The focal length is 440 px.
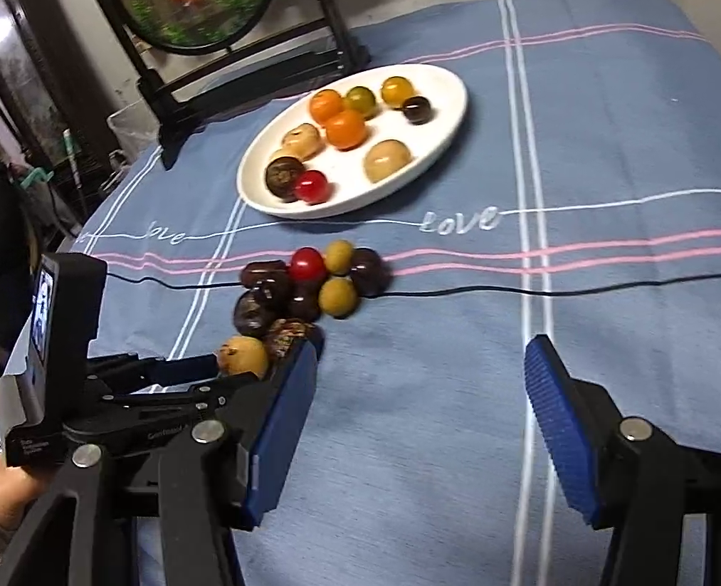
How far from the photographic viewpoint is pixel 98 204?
1591mm

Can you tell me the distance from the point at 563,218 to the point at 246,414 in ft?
0.870

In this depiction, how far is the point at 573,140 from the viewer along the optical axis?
0.318 m

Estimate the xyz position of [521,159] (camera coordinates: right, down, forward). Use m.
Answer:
(0.133, -0.110, 0.334)

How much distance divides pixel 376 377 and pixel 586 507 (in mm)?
218

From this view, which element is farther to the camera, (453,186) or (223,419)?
(453,186)

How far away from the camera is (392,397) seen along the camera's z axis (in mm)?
267

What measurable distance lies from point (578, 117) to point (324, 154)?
0.883ft

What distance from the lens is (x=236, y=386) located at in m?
0.277

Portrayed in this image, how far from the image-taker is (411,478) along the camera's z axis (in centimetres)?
22.9

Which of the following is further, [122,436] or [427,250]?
[427,250]

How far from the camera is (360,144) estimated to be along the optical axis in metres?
0.447

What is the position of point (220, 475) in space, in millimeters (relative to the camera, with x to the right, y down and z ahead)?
(-28, 35, 77)

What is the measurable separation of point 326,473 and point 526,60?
0.448 m

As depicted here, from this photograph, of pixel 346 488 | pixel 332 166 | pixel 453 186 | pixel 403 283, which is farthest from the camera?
pixel 332 166

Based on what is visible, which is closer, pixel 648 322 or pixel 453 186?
pixel 648 322

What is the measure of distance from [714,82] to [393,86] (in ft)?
1.142

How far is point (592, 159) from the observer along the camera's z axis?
0.975 feet

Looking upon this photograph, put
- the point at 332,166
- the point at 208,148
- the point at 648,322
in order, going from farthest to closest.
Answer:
the point at 208,148
the point at 332,166
the point at 648,322

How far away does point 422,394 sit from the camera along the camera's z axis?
26.0 cm

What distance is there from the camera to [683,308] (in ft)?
0.664

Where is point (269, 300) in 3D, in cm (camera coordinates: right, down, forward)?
(-6.8, 0.6, 32.1)

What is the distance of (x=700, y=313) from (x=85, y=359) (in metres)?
0.334
